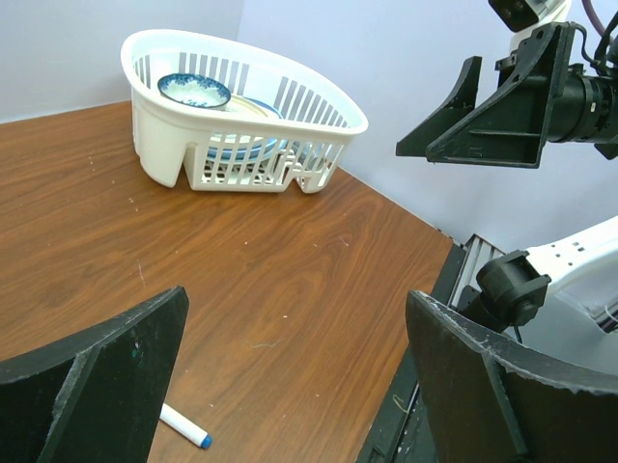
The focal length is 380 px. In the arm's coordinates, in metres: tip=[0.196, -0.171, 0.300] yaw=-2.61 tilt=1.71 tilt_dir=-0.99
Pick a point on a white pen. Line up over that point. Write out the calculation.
White pen: at (189, 429)
Where the gripper would land: below the picture
Error right in the picture ~ -0.021 m
Error up in the picture ~ 0.057 m
Picture right, in the arm's axes = (cos(yaw), sin(yaw)) = (cos(-2.61), sin(-2.61)) = (-0.862, -0.507)
Picture up, in the arm's axes = (-sin(yaw), cos(yaw)) = (0.507, -0.862)
Move = error right * picture right + error up * picture up = -0.021 * (-0.862, -0.507) + 0.057 * (0.507, -0.862) = (0.047, -0.038) m
New position = tip + move = (0.196, -0.171) + (0.047, -0.038) = (0.243, -0.209) m
Length of the move = sqrt(0.047**2 + (-0.038)**2) = 0.060 m
Lined up before moving (within 0.02 m)? 0.060 >= 0.02, so no
